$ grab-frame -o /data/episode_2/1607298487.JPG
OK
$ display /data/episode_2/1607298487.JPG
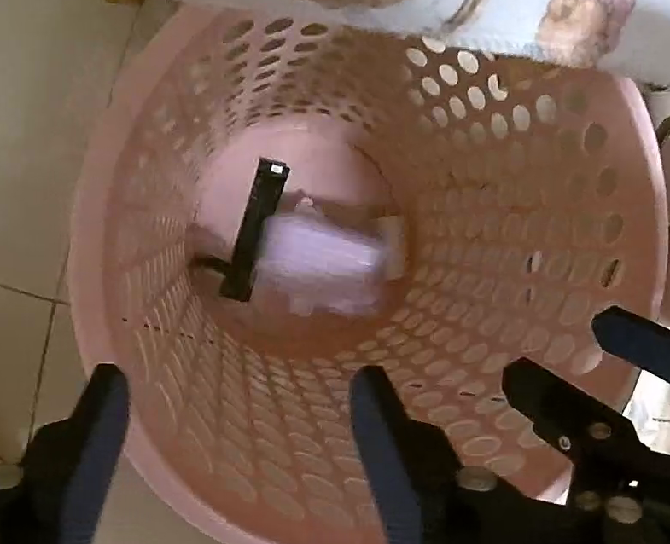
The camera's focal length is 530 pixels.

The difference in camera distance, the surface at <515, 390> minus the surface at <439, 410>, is -11.8 cm.
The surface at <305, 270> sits 36.4 cm from the camera.
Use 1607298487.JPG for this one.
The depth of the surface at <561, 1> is 9.8 cm.
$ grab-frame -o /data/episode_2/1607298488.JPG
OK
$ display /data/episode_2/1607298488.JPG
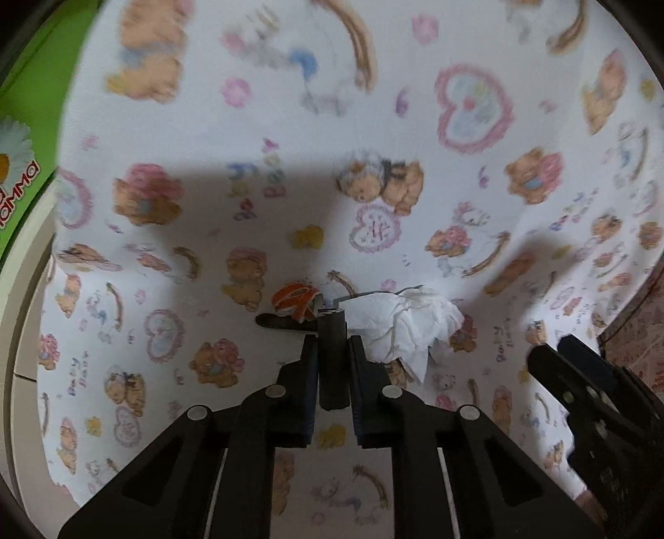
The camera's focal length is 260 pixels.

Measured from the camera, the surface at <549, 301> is 17.0 cm away.
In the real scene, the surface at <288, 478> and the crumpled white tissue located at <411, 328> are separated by 11.5 cm, point to point.
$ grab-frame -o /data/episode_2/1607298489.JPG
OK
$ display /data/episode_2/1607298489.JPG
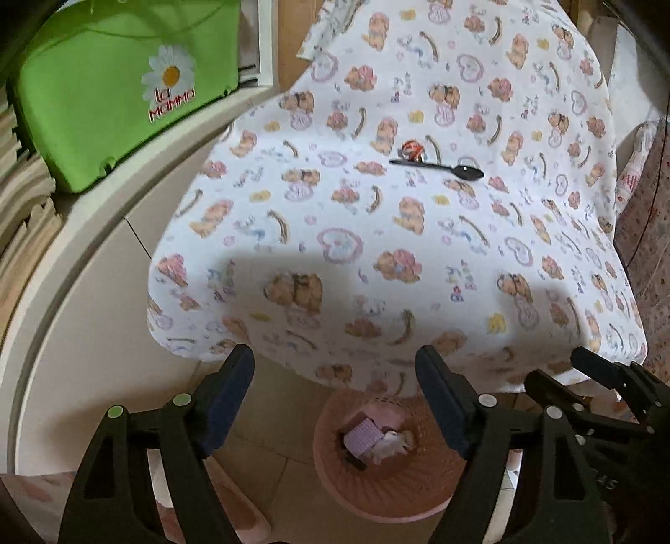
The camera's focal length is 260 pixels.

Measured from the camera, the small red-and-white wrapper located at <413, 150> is 25.5 cm away.
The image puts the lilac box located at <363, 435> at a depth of 43.0 cm.
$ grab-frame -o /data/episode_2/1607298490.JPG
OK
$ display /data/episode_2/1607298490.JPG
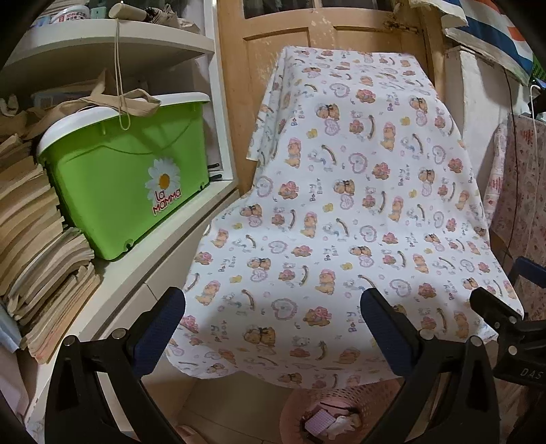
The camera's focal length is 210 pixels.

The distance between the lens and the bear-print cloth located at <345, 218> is 36.0 cm.
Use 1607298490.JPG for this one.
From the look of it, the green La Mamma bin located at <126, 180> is 30.6 cm from the camera.
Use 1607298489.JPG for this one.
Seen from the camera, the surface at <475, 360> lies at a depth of 16.6 cm.
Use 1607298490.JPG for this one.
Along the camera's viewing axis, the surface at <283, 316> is 23.9 cm out.
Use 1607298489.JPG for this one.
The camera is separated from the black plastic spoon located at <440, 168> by 25.8 cm.
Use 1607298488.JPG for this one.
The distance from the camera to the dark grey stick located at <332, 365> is 11.1 cm.
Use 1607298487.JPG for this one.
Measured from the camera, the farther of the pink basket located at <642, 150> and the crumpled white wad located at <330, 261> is the crumpled white wad.
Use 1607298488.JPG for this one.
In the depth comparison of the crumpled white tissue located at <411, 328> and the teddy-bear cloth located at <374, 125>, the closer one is the teddy-bear cloth.
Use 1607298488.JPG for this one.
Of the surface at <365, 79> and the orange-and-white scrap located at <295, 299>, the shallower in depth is the surface at <365, 79>.
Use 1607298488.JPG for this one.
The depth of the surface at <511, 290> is 15.1 cm.
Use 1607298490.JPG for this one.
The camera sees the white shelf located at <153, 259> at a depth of 34.6 cm.
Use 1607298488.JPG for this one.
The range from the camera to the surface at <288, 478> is 11.1 cm.
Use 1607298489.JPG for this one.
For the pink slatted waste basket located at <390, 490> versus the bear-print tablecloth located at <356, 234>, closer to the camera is the bear-print tablecloth.
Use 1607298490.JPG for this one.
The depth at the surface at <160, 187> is 40.2 cm.
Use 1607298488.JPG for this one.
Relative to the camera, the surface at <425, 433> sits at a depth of 5.7 cm.
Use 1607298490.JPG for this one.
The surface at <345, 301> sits 24.7 cm from the camera.
